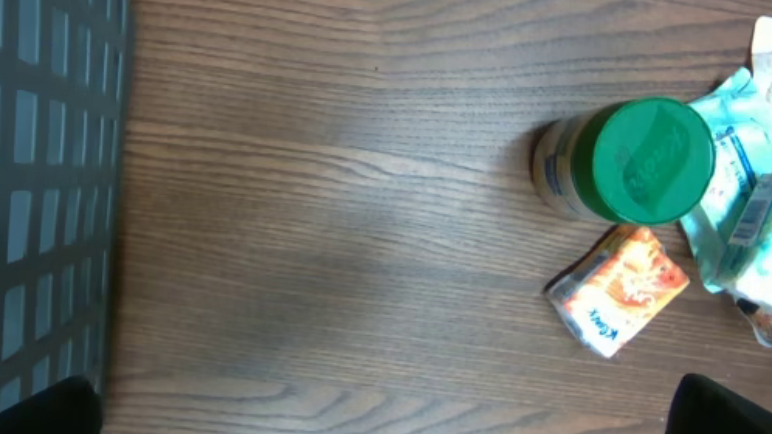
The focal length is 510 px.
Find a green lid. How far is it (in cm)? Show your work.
Pixel: (642, 154)
Edge pixels: (643, 99), (643, 223)
Span in the image = 223 - 99 = 124 px
Physical span ≈ 5.9 cm
Distance from the camera = focal length * physical span / span in the image = 510 * 5.9 / 124 = 24.3 cm
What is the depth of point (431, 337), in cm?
34.3
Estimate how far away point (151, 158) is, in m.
0.323
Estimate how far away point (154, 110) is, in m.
0.320
